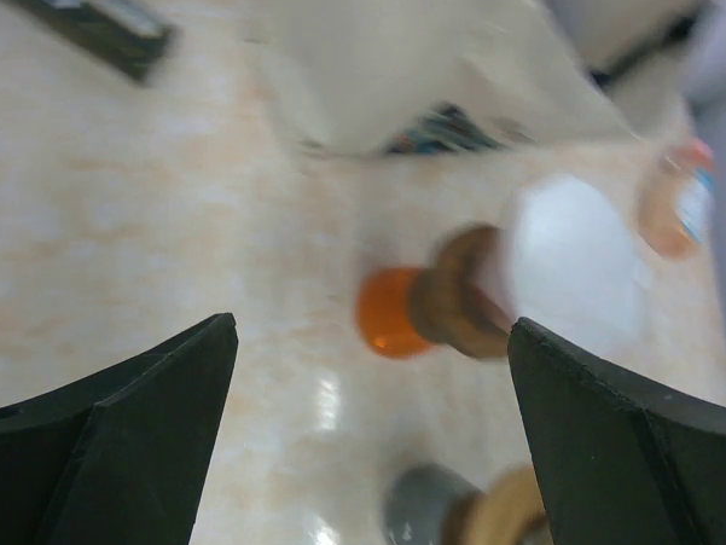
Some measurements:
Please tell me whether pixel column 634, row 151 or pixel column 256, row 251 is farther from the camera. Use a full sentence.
Comparing pixel column 256, row 251 and pixel column 634, row 151, the more distant object is pixel column 634, row 151.
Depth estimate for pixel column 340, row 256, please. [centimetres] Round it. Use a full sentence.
The camera sees pixel column 340, row 256 at a depth of 45cm.
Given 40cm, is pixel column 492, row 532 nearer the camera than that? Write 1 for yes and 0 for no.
1
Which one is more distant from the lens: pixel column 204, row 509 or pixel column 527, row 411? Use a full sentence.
Between pixel column 204, row 509 and pixel column 527, row 411, the greater distance from the camera belongs to pixel column 204, row 509.
